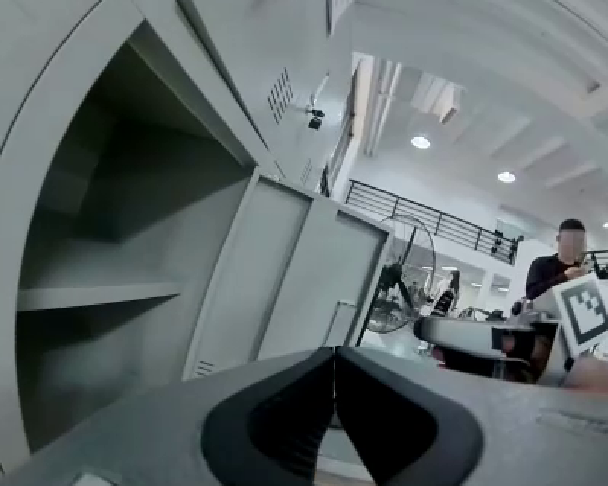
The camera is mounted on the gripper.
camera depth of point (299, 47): 28.0 centimeters
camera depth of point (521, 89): 86.2 centimeters
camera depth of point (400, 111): 437.6 centimeters
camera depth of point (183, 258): 36.4 centimeters
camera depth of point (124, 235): 38.7 centimeters
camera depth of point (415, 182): 565.1 centimeters
